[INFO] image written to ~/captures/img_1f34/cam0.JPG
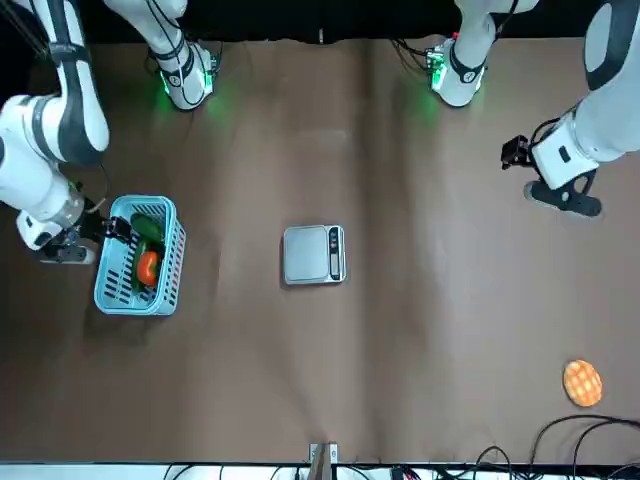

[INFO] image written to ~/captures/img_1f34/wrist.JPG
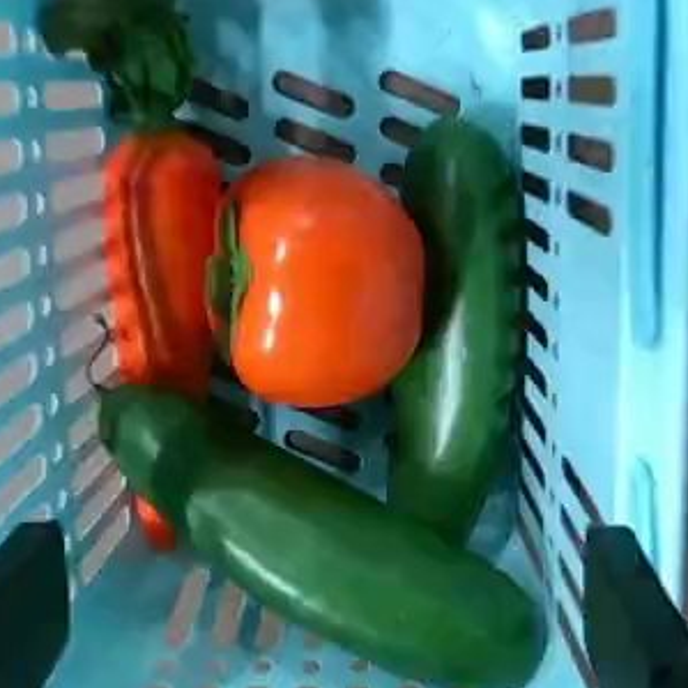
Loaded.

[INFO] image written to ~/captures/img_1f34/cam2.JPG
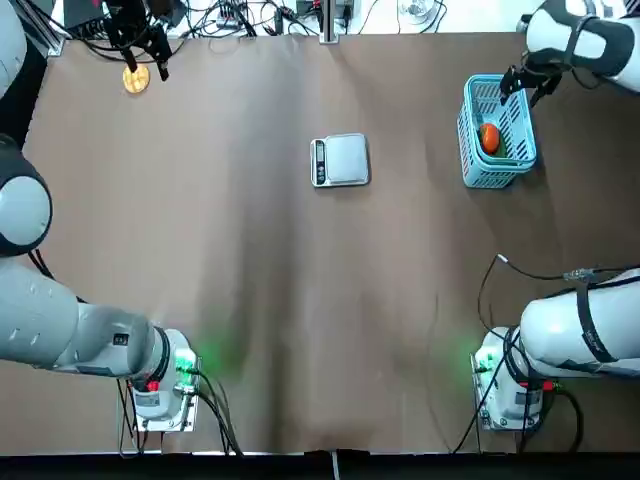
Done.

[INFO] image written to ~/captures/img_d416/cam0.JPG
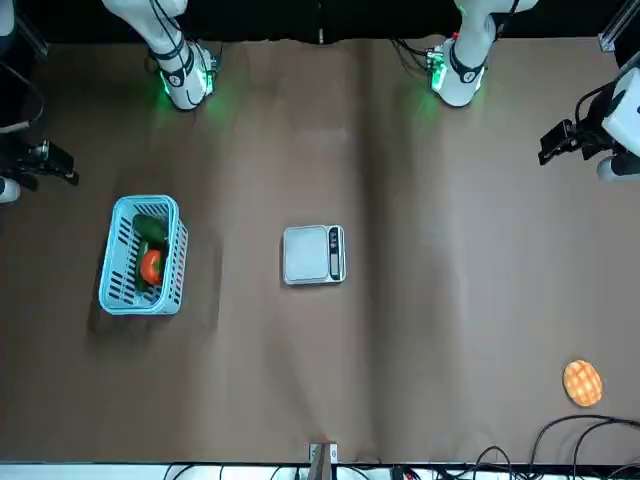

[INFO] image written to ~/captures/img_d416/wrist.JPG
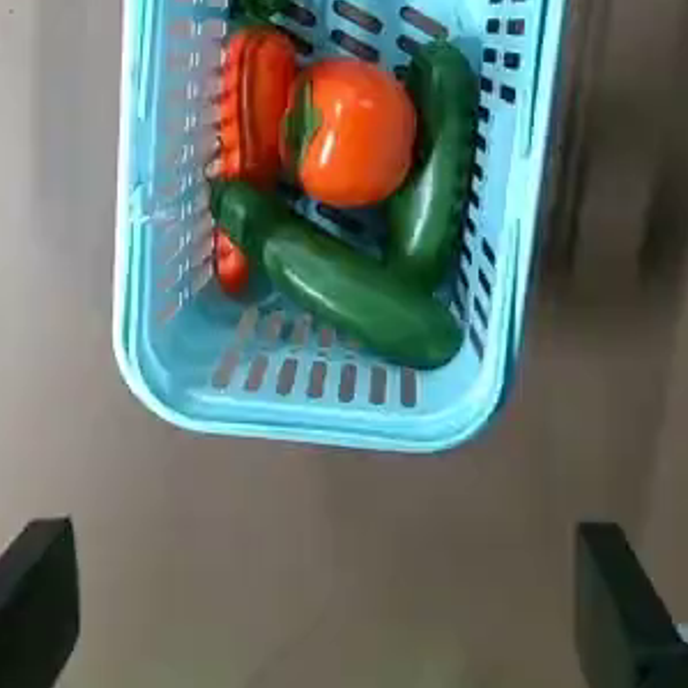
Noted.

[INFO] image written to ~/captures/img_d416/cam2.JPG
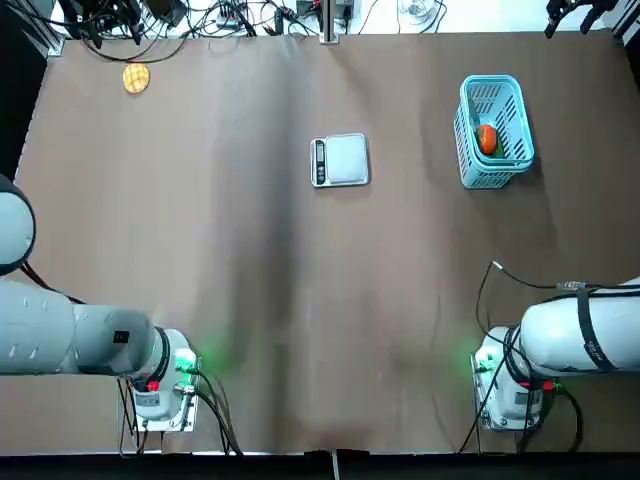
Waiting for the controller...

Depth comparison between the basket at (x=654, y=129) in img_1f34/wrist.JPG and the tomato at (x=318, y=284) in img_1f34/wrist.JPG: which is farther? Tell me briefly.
The tomato.
